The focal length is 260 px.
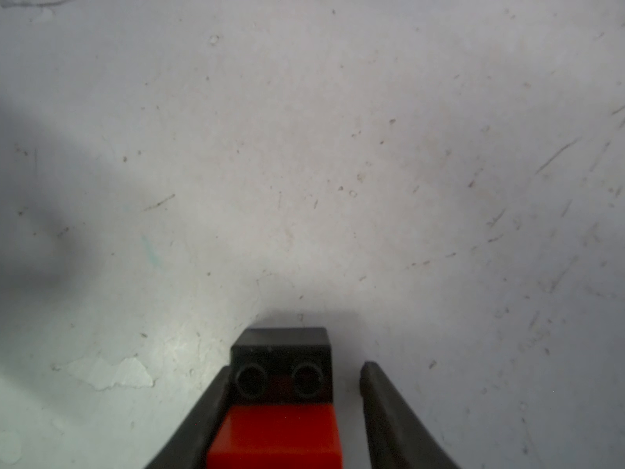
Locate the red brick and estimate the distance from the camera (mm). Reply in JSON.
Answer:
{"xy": [274, 436], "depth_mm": 66}

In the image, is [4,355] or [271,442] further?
[4,355]

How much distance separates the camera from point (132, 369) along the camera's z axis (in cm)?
9.7

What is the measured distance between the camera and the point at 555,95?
11.0 cm

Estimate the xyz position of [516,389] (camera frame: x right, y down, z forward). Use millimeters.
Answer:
(74, 53, 102)

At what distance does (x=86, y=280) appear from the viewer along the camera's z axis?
98mm

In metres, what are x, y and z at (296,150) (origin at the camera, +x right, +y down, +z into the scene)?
(-0.007, -0.031, 0.104)

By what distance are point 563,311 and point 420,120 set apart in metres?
0.085

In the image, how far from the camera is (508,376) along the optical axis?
0.103 meters

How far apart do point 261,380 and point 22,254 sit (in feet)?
0.353

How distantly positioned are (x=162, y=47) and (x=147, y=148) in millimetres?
41

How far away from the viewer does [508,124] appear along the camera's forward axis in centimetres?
10.8

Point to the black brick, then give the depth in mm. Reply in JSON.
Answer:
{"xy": [282, 366], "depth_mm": 79}

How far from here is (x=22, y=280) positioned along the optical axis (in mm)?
97

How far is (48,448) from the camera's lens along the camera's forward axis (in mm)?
95

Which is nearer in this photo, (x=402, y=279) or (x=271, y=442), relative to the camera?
(x=271, y=442)

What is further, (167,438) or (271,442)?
(167,438)

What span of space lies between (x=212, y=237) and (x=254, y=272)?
21 mm

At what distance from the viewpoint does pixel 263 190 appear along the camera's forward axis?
103 millimetres
